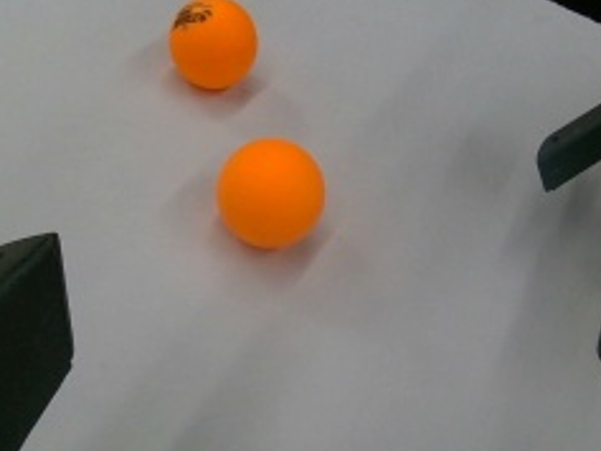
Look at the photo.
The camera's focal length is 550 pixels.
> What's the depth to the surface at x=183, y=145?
23.8 cm
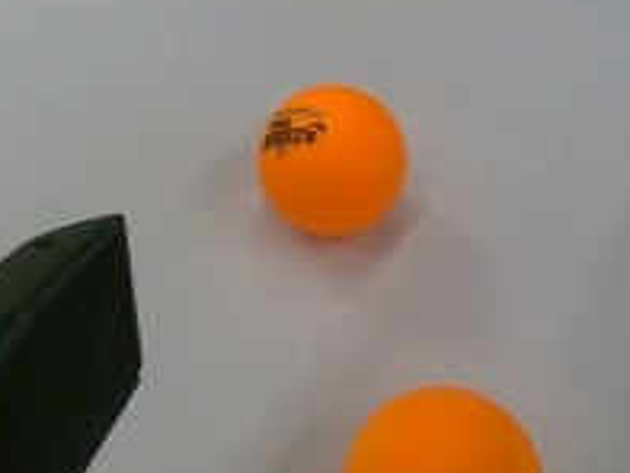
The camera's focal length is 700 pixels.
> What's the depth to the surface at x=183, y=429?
16.5 cm
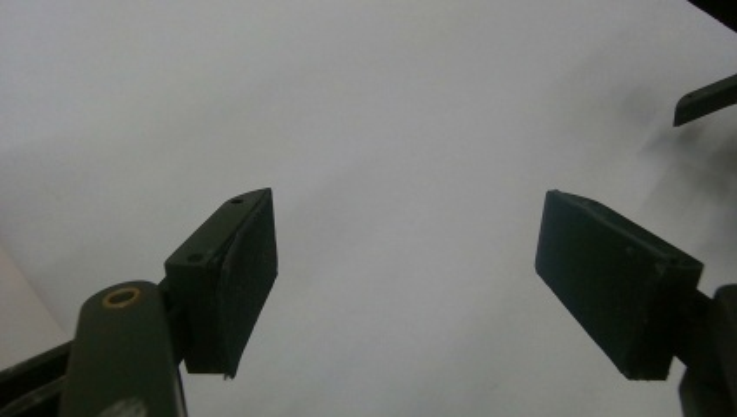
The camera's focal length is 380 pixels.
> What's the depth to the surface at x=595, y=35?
34.6 cm
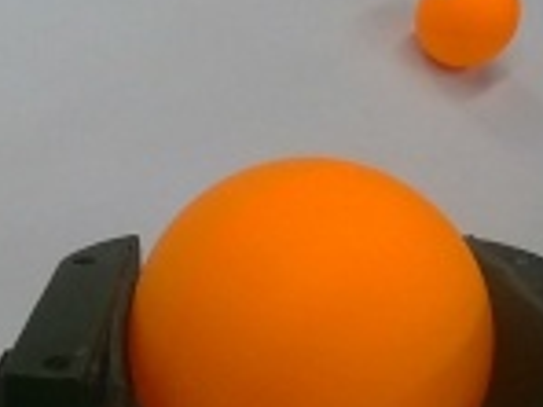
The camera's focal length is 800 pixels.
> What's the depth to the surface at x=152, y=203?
26.2 cm
